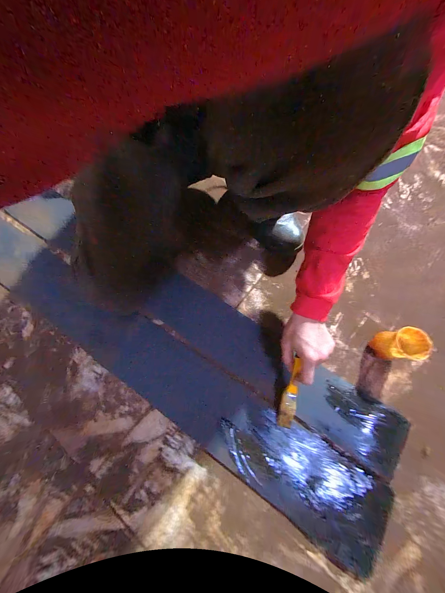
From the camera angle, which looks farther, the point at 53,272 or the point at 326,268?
the point at 53,272

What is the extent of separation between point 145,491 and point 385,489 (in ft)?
1.41

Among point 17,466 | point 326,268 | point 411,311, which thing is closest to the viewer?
point 326,268

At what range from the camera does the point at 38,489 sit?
0.37 m

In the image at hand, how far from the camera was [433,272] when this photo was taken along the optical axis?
0.51 meters

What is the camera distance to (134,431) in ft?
1.30

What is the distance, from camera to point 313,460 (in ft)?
1.24

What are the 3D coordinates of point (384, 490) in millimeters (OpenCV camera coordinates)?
(289, 348, 360)

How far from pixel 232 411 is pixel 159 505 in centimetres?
19.6

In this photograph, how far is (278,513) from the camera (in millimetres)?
360

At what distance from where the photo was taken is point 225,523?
350mm

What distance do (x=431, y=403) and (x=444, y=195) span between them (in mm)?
550

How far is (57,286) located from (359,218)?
0.62m

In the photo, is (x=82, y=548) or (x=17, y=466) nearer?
(x=82, y=548)

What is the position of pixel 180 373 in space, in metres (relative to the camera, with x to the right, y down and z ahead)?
(-0.089, 0.165, 0.439)

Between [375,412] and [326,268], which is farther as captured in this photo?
[375,412]

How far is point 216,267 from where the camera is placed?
0.51 metres

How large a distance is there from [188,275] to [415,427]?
0.56 metres

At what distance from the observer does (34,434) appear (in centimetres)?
40.6

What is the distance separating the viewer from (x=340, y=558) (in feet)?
1.10

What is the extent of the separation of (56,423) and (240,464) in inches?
14.41

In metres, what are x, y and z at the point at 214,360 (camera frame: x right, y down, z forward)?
(-0.018, 0.140, 0.449)

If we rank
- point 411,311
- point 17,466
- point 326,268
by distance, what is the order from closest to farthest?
point 326,268
point 17,466
point 411,311
